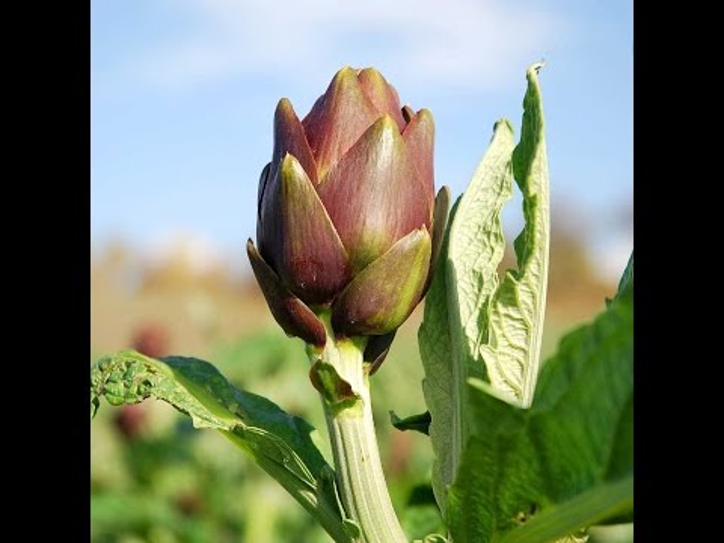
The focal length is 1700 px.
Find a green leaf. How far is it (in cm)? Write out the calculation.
Position in the image: (478, 296)
Opposite edges: (442, 510), (536, 67)
Span in the image = √((536 − 442)² + (510 − 67)²) = 453 px
Physical span ≈ 16.6 cm
Depth = focal length × physical span / span in the image = 1700 × 16.6 / 453 = 62.3 cm
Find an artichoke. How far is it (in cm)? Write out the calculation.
Position in the image: (347, 213)
Opposite edges: (323, 346), (365, 68)
Span in the image = √((365 − 323)² + (346 − 68)²) = 281 px
Physical span ≈ 10.3 cm
Depth = focal length × physical span / span in the image = 1700 × 10.3 / 281 = 62.3 cm
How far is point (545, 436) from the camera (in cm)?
54.7
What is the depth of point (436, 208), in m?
0.644
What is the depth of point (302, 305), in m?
0.627
